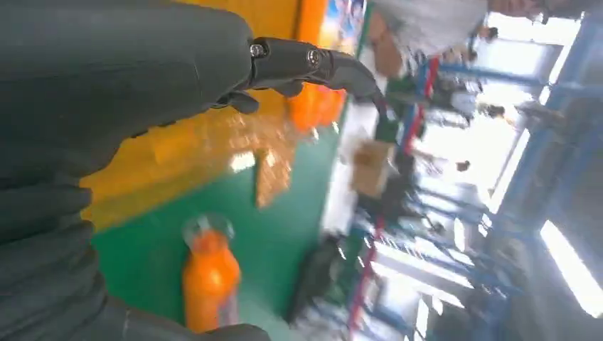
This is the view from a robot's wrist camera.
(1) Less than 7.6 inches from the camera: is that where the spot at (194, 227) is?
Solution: No.
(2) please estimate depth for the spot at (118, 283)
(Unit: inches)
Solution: The spot at (118, 283) sits about 11.9 inches away.
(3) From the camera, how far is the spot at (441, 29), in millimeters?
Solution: Maybe 929 millimeters.
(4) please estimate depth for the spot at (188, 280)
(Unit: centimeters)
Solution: Looks like 37.4 centimeters.
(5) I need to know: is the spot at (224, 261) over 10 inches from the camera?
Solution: Yes.
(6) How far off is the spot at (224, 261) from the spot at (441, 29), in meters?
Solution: That's roughly 0.935 meters.
